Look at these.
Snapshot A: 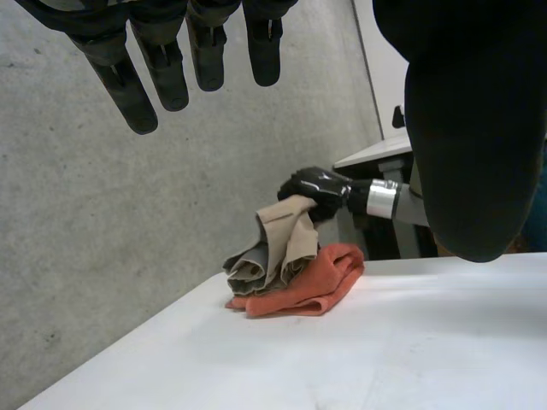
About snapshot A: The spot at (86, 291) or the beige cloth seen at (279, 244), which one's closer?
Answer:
The beige cloth seen at (279, 244).
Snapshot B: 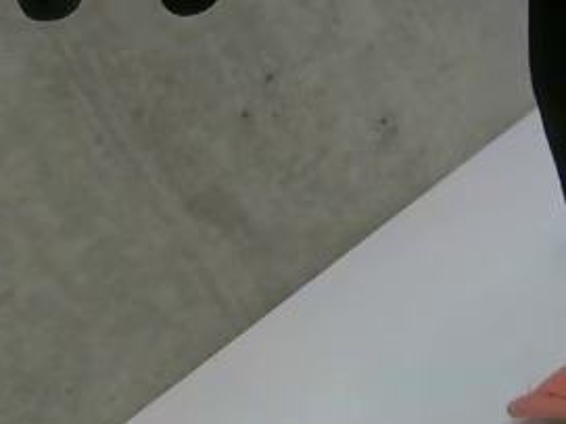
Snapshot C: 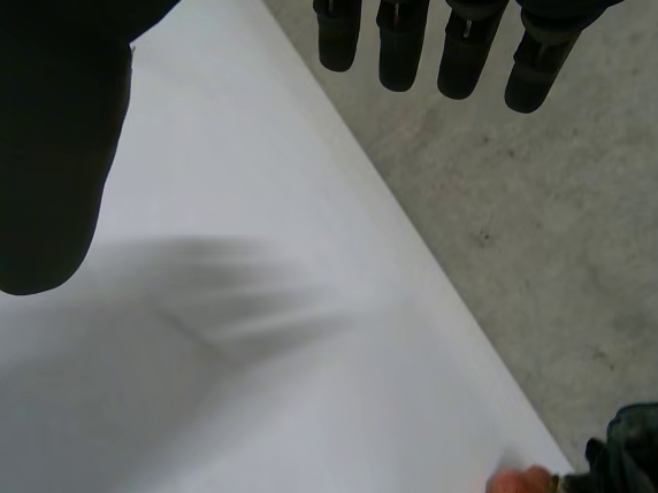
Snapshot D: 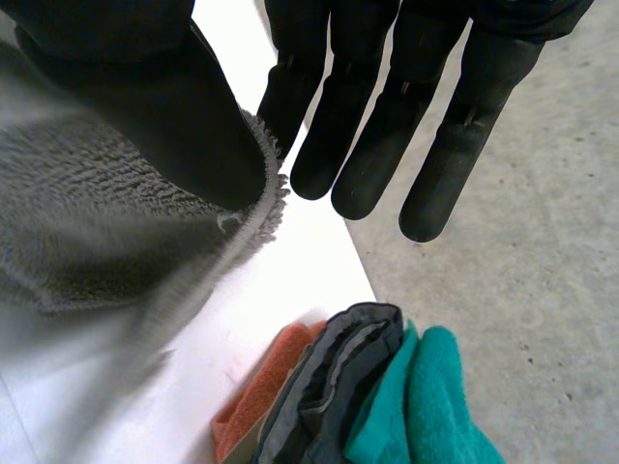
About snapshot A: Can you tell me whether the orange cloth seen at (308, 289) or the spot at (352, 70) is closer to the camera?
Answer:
The orange cloth seen at (308, 289).
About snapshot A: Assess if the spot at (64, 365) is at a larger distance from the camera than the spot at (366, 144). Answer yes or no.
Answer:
No.
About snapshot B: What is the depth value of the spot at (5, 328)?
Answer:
62.4 cm.
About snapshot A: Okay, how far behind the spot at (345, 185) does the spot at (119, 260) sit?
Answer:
12.9 cm.
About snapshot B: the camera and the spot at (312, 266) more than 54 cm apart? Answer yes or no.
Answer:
Yes.
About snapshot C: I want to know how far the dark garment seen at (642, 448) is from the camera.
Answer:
28.9 cm.
